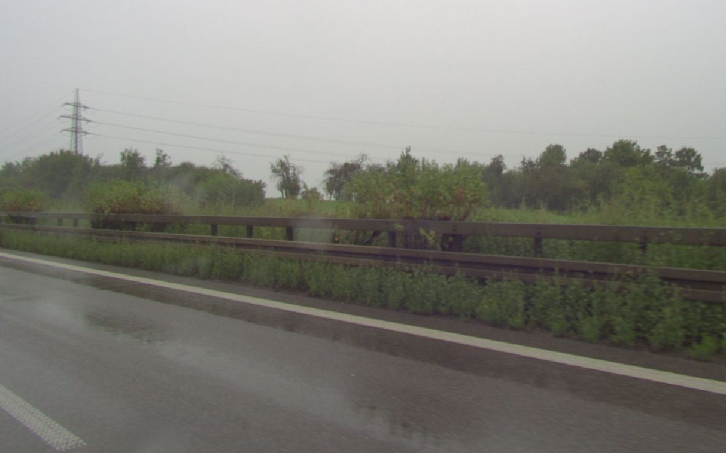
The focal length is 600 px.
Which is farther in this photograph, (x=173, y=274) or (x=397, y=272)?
(x=173, y=274)

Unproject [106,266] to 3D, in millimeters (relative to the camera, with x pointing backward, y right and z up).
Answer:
(-15120, -6073, -893)

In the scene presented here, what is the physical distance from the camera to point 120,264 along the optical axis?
1477 cm

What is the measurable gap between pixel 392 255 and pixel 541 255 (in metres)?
2.17

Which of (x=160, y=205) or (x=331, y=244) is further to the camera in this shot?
(x=160, y=205)

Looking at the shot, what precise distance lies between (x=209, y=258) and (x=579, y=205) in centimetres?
699

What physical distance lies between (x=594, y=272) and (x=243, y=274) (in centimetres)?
704

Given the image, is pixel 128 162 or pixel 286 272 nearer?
pixel 286 272

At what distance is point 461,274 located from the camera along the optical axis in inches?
310

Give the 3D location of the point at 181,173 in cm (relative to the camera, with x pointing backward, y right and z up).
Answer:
(-7092, -2067, 602)

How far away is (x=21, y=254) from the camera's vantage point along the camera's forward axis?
19105mm

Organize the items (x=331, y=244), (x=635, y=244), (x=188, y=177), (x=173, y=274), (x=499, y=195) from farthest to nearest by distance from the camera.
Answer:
1. (x=188, y=177)
2. (x=173, y=274)
3. (x=331, y=244)
4. (x=499, y=195)
5. (x=635, y=244)

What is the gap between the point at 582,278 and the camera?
266 inches

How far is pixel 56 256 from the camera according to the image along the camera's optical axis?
58.7 ft

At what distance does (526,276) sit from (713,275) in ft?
6.82

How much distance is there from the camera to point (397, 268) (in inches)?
344

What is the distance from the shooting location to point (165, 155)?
8063 centimetres

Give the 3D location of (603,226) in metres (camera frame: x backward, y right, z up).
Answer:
(-6.64, 2.77, -0.01)

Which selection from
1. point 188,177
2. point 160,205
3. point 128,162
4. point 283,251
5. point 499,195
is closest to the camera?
point 499,195

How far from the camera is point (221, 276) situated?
11.6 m

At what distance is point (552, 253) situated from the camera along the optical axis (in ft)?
24.6

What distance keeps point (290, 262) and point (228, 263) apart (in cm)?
171

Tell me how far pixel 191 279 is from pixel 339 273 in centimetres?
383
